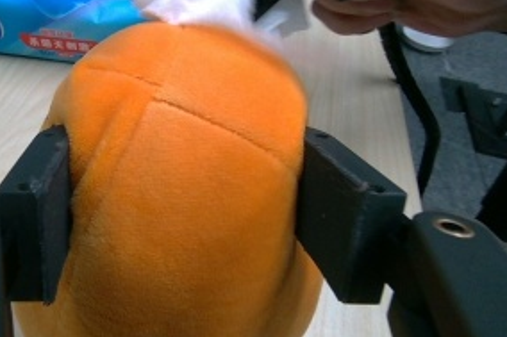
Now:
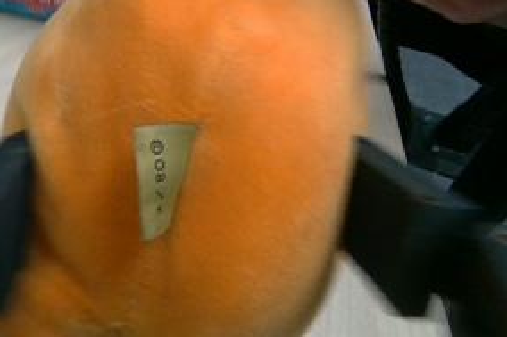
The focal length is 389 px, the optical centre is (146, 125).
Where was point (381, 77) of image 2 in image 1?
[390, 80]
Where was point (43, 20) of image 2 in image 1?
[72, 63]
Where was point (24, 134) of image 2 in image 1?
on the gripper
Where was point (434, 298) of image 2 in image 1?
on the gripper
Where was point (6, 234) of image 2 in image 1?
on the gripper
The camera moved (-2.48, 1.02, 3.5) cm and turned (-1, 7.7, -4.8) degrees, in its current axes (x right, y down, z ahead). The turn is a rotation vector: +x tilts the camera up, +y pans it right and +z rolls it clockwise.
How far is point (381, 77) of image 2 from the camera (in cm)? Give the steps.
Same point in image 1: (390, 80)
Lens distortion: small
Corrected for the turn = (390, 80) rotated by (1, -7.7, 4.8) degrees = (326, 94)
Disparity in x = 326 - 381 = -55 px
Pixels from centre = 326 - 146 = 180 px
Depth = (focal length * move right - pixels from centre * move ahead) / disparity = (389 * (-2.48) - 180 * 3.5) / (-55) = (-964.72 - 630) / (-55) = -1594.72 / (-55) = 29.0 cm
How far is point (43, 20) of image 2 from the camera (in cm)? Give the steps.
Same point in image 1: (72, 63)
Lens distortion: small
Corrected for the turn = (72, 63) rotated by (1, -7.7, 4.8) degrees = (22, 45)
Disparity in y = 45 - 20 = 25 px
Pixels from centre = 45 - 125 = -80 px
Depth = (focal length * move down - pixels from centre * move ahead) / disparity = (389 * 1.02 - (-80) * 3.5) / 25 = (396.78 - (-280)) / 25 = 676.78 / 25 = 27.1 cm
